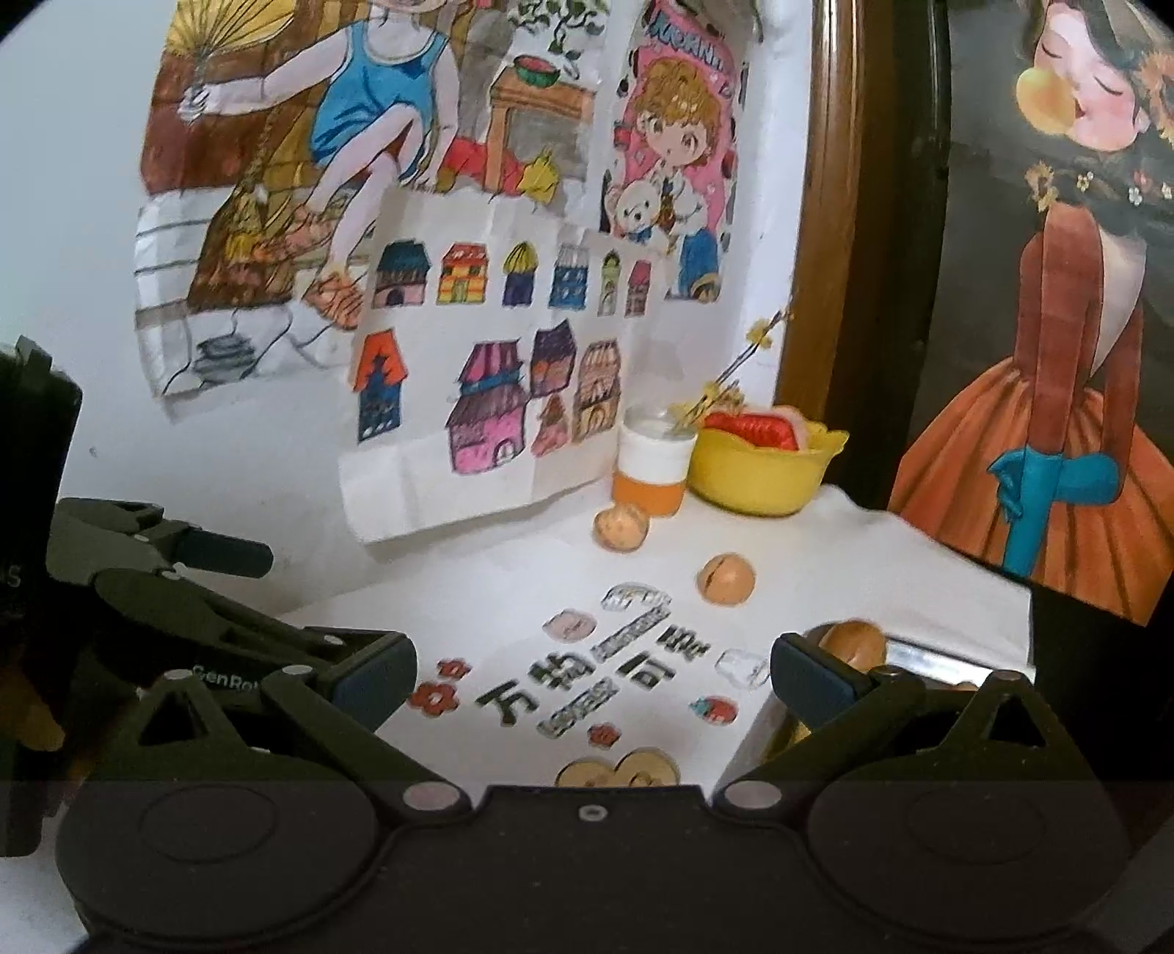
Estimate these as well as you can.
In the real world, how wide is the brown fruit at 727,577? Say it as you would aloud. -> fifty millimetres
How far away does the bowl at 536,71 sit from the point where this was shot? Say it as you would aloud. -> three hundred forty-seven millimetres
